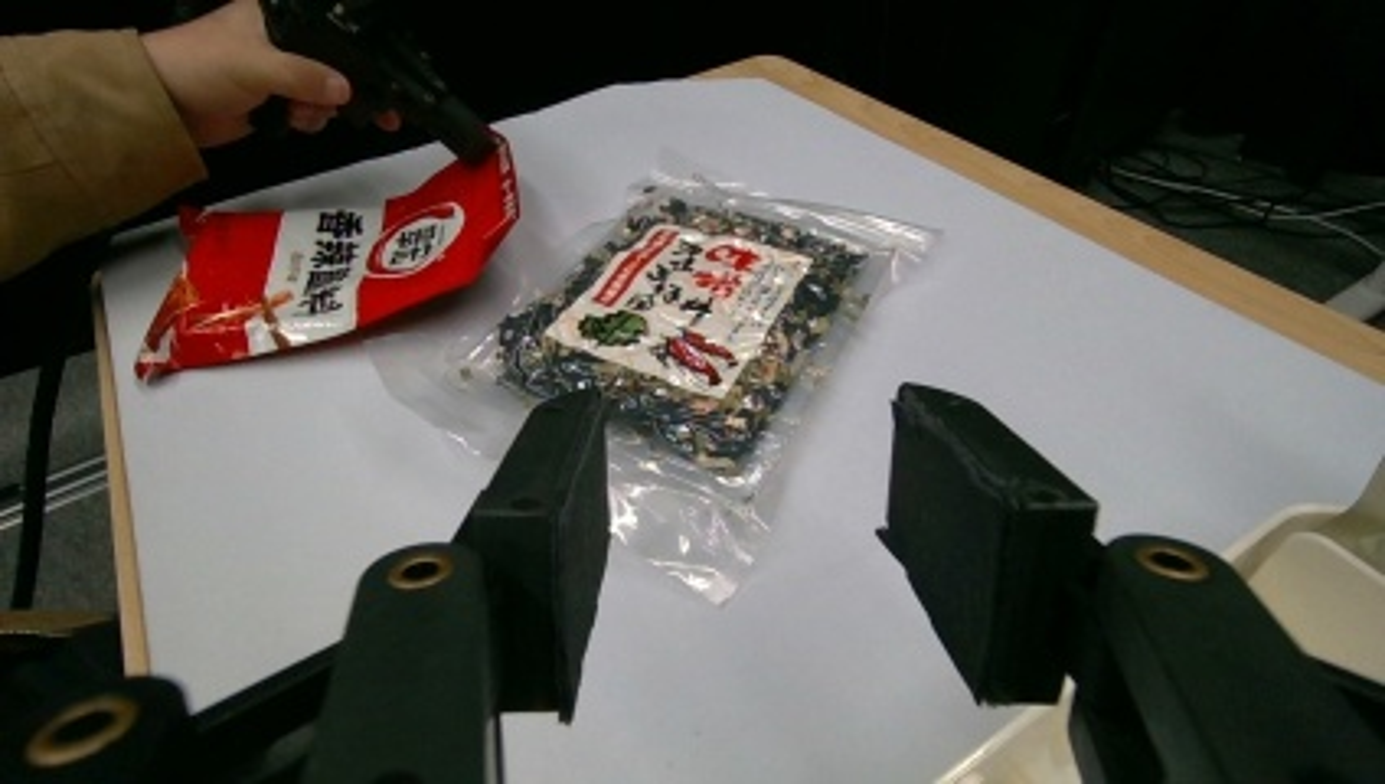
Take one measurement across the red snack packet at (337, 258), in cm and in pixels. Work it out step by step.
Actual span ≈ 20.2 cm
Edges: (169, 295), (513, 220)
Span in the image = √((513 − 169)² + (295 − 220)²) = 352 px
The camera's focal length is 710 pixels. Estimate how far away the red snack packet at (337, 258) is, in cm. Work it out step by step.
Distance = focal length × actual span / span in the image = 710 × 20.2 / 352 = 40.7 cm
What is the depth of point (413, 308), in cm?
40.2
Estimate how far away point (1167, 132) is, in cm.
188.8
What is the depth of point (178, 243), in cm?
46.4
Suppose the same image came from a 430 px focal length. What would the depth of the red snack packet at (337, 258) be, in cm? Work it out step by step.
Distance = focal length × actual span / span in the image = 430 × 20.2 / 352 = 24.7 cm
